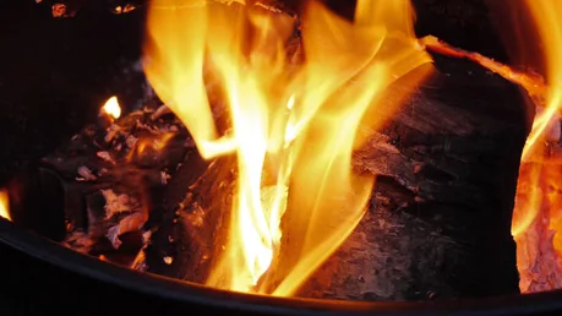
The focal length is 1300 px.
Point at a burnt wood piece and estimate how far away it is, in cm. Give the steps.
Pixel: (408, 199)
Opposite edges: (151, 268), (518, 162)
Span in pixels = √((518 - 151)² + (268 - 162)²) = 382 px
True span ≈ 18.9 cm
Distance = focal length × true span / span in pixels = 1300 × 18.9 / 382 = 64.3 cm
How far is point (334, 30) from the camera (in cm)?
71.9
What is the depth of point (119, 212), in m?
0.780
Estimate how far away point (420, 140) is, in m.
0.652
